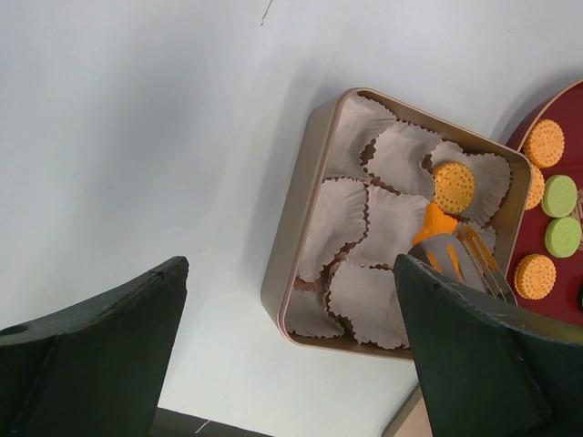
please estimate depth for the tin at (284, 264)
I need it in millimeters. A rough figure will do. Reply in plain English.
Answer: About 250 mm.
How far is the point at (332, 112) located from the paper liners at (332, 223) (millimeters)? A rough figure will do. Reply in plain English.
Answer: Just about 94 mm.
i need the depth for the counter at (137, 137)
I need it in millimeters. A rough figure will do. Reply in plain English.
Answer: About 247 mm from the camera.
